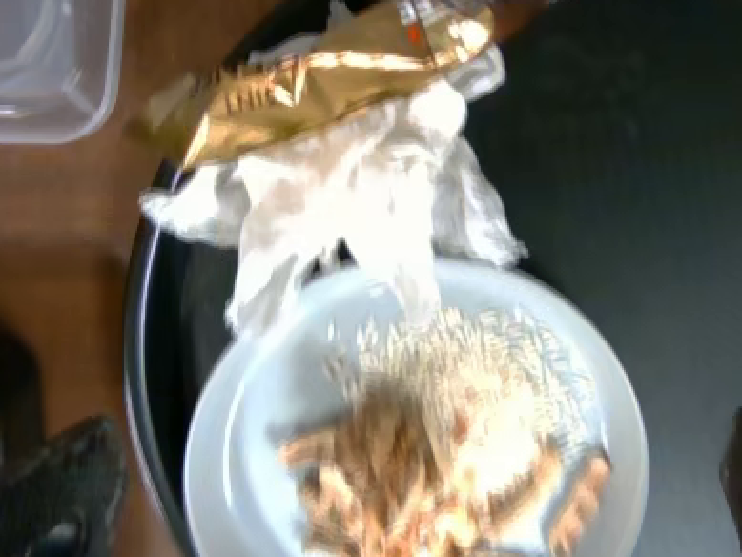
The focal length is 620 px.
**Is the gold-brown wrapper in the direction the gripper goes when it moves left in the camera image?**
Yes

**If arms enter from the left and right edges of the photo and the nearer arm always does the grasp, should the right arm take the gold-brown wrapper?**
No

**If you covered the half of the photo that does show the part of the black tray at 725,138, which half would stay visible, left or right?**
Left

